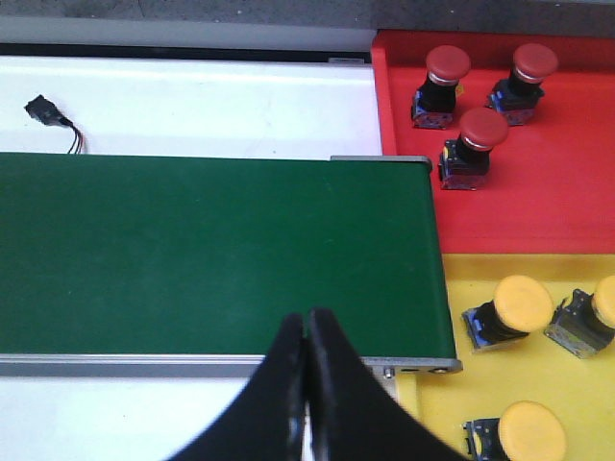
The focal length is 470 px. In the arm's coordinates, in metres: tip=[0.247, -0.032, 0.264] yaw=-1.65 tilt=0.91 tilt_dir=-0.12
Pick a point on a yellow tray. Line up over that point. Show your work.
Yellow tray: pixel (568, 402)
Going straight down, the gripper lands at: (298, 453)
Error right in the image ≈ 0.198 m
Error up in the image ≈ 0.031 m
Image right, in the arm's axes = (cos(yaw), sin(yaw)) = (cos(-1.65), sin(-1.65)) = (-0.079, -0.997)
Image up, in the arm's axes = (-sin(yaw), cos(yaw)) = (0.997, -0.079)
Move = error right · image right + error up · image up = 0.198 · (-0.079, -0.997) + 0.031 · (0.997, -0.079) = (0.015, -0.200) m
New position = tip + move = (0.247, -0.032) + (0.015, -0.200) = (0.262, -0.232) m
Length of the move = √(0.015² + (-0.200)²) = 0.201 m
Lined up to begin with (within 0.02 m)? 0.201 ≥ 0.02, so no
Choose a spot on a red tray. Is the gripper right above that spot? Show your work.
Red tray: pixel (557, 202)
Going straight down, the gripper lands at: (298, 453)
Error right in the image ≈ 0.235 m
Error up in the image ≈ 0.200 m
Image right, in the arm's axes = (cos(yaw), sin(yaw)) = (cos(-1.65), sin(-1.65)) = (-0.079, -0.997)
Image up, in the arm's axes = (-sin(yaw), cos(yaw)) = (0.997, -0.079)
Move = error right · image right + error up · image up = 0.235 · (-0.079, -0.997) + 0.200 · (0.997, -0.079) = (0.181, -0.250) m
New position = tip + move = (0.247, -0.032) + (0.181, -0.250) = (0.428, -0.282) m
Length of the move = √(0.181² + (-0.250)²) = 0.309 m
Lined up (within 0.02 m)? 0.309 ≥ 0.02, so no
